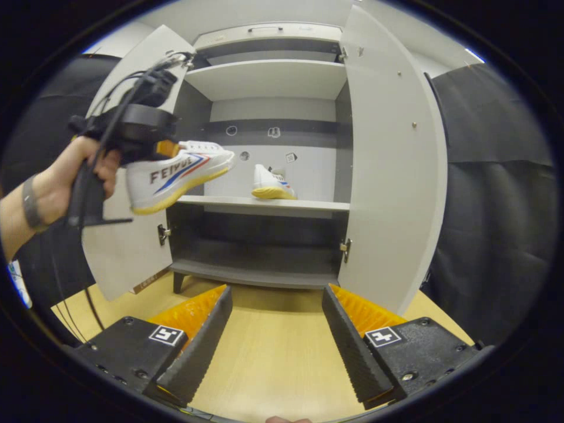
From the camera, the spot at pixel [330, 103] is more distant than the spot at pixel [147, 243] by 243 mm.
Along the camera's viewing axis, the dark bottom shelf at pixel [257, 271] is 456 mm out.
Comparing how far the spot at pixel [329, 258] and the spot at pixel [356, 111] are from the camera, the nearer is the spot at pixel [356, 111].
